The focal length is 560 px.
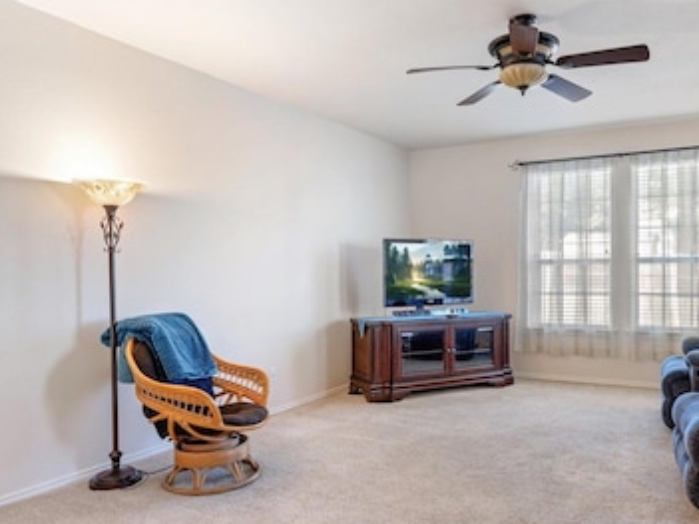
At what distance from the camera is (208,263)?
13.7ft

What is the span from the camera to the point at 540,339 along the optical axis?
5660 mm

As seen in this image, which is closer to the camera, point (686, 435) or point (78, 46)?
point (686, 435)

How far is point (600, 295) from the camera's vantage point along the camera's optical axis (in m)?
5.31

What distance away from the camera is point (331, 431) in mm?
4082

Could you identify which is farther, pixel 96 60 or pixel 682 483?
pixel 96 60

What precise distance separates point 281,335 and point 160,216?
1.46 meters

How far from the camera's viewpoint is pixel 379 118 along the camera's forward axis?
17.2 feet

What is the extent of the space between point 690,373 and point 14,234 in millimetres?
4096

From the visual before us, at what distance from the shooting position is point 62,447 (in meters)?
3.33

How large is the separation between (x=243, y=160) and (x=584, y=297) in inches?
138

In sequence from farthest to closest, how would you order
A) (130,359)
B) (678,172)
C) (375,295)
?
(375,295)
(678,172)
(130,359)

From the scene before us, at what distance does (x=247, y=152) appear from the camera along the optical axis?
4528 mm

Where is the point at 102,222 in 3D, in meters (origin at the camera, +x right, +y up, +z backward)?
(-1.43, 0.23, -3.52)

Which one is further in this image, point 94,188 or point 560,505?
point 94,188

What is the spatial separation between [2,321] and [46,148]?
3.16 feet

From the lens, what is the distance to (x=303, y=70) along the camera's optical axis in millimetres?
4016

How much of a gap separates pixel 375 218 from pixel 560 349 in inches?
94.2

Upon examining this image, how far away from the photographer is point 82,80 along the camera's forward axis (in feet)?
11.5

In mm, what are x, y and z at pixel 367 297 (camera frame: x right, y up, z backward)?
(214, -377, -5821)

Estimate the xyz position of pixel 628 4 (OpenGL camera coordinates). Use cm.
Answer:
(148, 136, -281)

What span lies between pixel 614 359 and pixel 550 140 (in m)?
2.35

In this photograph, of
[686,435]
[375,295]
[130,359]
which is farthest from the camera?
[375,295]
